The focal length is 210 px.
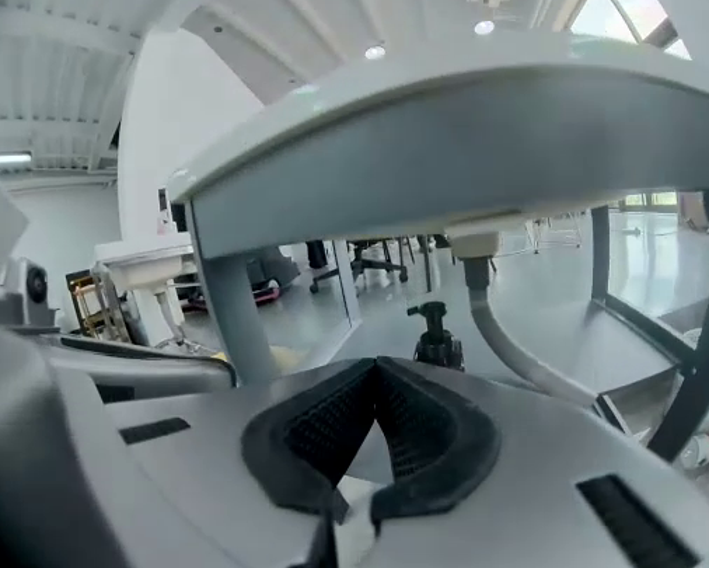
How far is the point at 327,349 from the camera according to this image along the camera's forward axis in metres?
0.463

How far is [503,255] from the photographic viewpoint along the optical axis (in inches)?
53.42

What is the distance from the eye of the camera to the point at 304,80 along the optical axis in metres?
4.923

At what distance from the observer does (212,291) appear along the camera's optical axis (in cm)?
24.0

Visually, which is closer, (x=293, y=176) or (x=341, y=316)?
(x=293, y=176)

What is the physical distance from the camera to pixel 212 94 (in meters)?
1.947

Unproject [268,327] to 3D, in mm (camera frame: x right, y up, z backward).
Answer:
(-416, -215, -1008)

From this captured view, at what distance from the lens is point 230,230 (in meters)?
0.192

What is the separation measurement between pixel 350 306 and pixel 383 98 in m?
0.499

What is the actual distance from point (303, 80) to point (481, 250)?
811.7 centimetres

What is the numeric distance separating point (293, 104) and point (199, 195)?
0.503ft

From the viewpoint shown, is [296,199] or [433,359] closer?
[296,199]

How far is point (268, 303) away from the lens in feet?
4.570

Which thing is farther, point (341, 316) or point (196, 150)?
point (196, 150)

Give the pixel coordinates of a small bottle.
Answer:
[705, 448]

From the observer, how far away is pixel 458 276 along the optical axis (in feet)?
3.769

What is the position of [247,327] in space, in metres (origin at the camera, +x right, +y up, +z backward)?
(-0.149, -0.063, -0.285)

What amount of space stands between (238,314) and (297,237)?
171 mm
